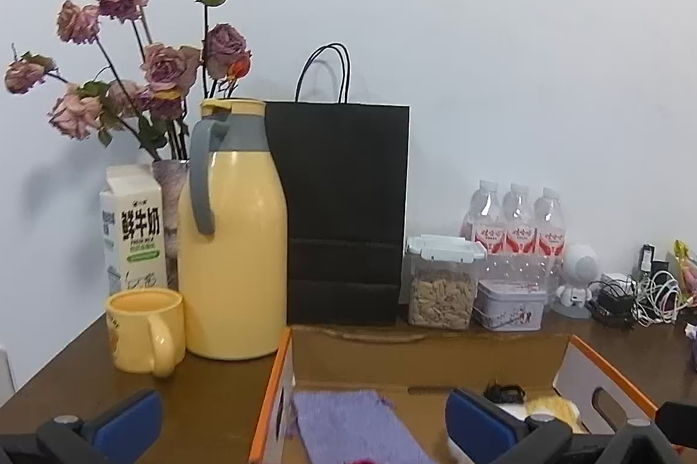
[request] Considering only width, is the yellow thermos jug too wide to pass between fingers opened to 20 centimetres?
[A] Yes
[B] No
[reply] [B]
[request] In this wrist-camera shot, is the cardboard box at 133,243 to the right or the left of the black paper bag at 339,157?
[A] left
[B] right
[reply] [A]
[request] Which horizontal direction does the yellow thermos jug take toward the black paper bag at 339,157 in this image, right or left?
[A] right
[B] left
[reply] [A]
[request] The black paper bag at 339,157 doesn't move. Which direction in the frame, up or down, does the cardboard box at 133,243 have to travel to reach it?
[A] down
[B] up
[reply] [B]
